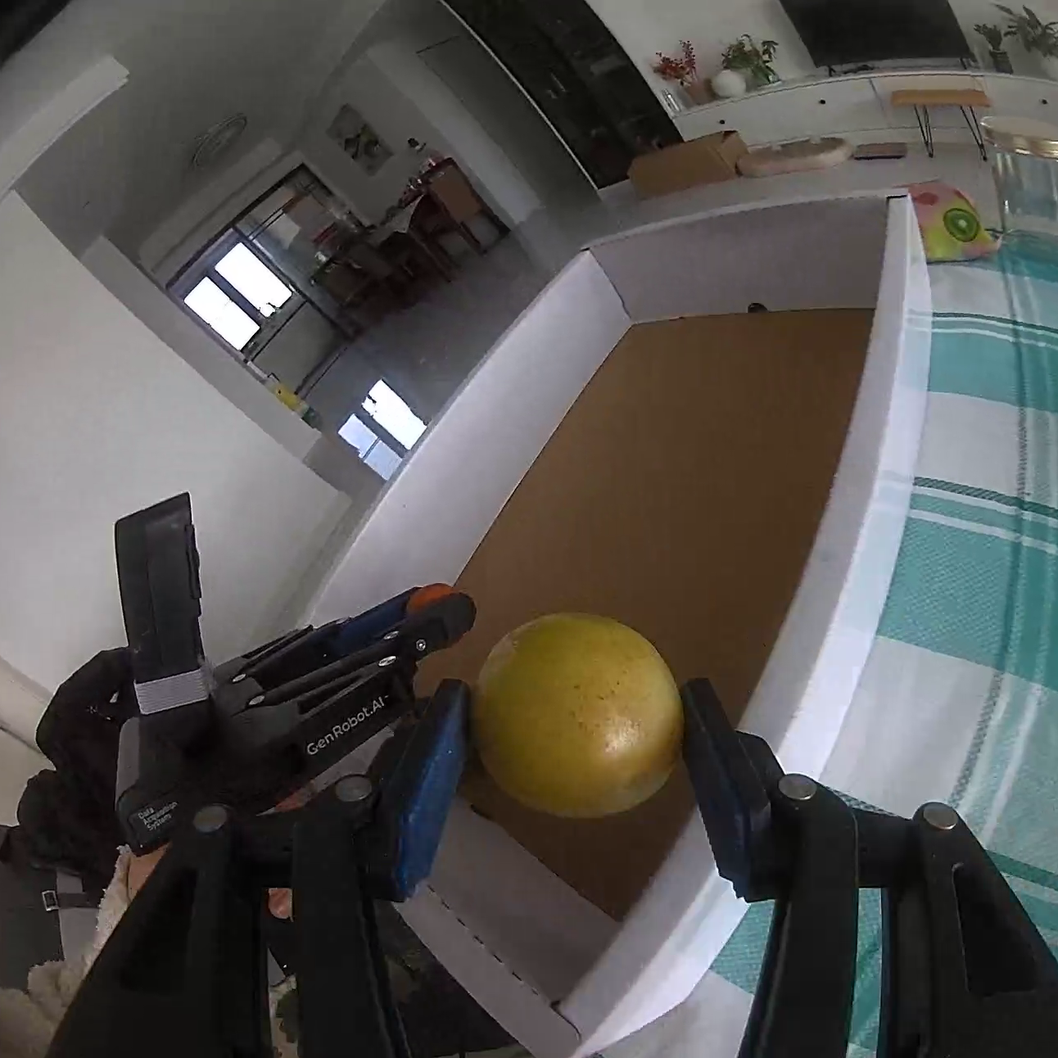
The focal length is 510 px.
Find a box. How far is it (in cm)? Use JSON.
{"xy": [707, 159], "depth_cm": 185.6}
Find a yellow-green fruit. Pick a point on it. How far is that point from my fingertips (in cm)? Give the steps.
Where the fingertips would meet: pixel (576, 701), depth ~ 12.9 cm
Yellow-green fruit: pixel (575, 702), depth ~ 10.2 cm
Ahead = object depth - fingertip depth = 10.2 - 12.9 = -2.7 cm
Right of the fingertips ~ -0.1 cm
Down from the fingertips ~ -0.8 cm
Total distance = sqrt(ahead**2 + right**2 + down**2) = sqrt((-2.7)**2 + (-0.1)**2 + (-0.8)**2) = 2.8 cm
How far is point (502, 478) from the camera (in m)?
0.379
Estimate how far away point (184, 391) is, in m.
1.327
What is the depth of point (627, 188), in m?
2.511
